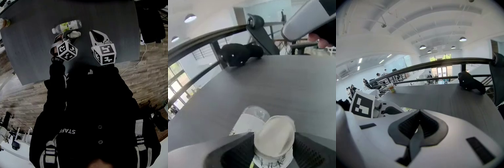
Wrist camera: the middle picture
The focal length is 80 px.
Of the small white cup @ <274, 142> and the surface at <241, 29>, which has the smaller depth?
the small white cup @ <274, 142>
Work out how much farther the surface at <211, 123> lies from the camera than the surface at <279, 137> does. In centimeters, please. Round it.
18 centimeters
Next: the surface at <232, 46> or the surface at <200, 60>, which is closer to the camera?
the surface at <232, 46>
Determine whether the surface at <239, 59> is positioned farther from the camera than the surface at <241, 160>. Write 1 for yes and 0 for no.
1
